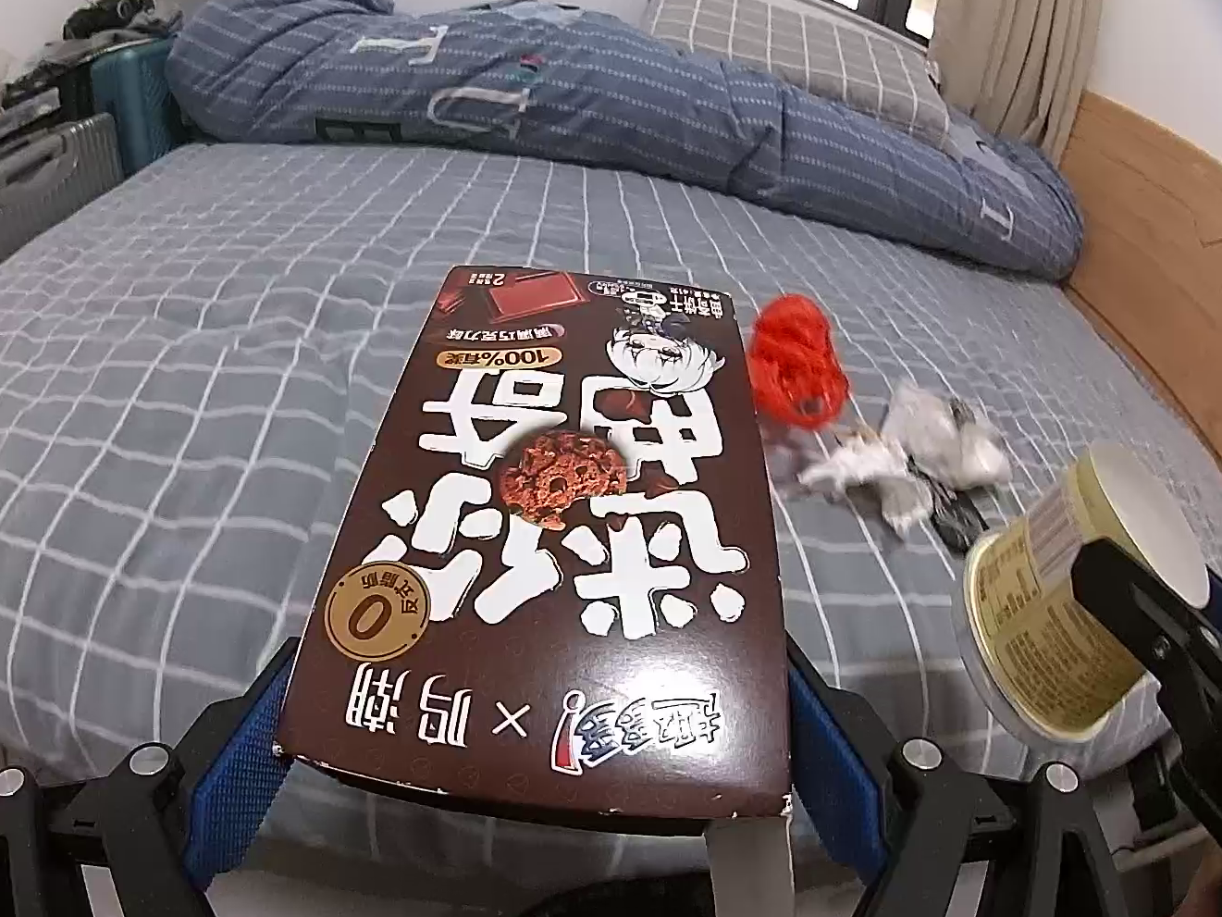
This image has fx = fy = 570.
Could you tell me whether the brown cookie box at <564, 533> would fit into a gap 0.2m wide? Yes
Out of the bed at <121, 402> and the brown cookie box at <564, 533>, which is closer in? brown cookie box
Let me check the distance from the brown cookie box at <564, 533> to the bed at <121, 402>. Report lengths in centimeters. 30.8
